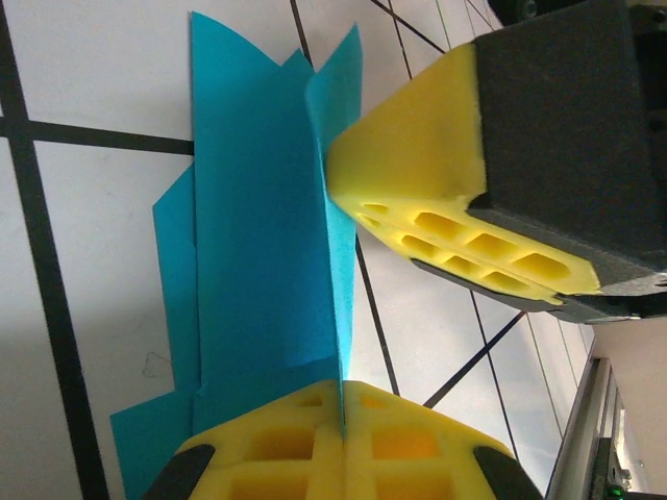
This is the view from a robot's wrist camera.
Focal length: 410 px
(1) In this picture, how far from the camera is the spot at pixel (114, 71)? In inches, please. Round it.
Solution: 4 inches
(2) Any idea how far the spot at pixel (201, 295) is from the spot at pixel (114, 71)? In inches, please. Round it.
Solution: 2 inches
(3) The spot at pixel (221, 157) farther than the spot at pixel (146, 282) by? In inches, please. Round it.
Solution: 1 inch
